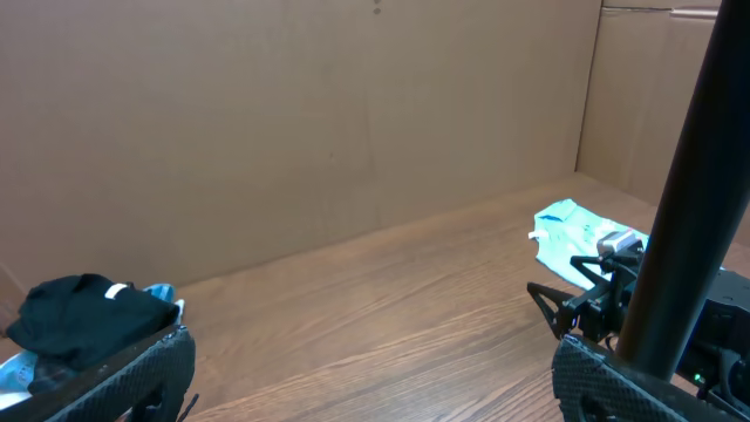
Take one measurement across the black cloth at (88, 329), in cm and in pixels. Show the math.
Actual size ≈ 17.5 cm
Edge pixels: (73, 368), (109, 280)
Size in the image = √((109 - 73)² + (368 - 280)²) = 95 px
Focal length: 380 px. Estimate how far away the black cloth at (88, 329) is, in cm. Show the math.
Depth = focal length · actual size / size in the image = 380 · 17.5 / 95 = 70.0 cm
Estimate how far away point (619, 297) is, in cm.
44.9
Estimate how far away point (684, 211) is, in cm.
12.4
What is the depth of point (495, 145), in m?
1.057
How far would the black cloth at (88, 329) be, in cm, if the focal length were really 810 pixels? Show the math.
Depth = focal length · actual size / size in the image = 810 · 17.5 / 95 = 149.2 cm
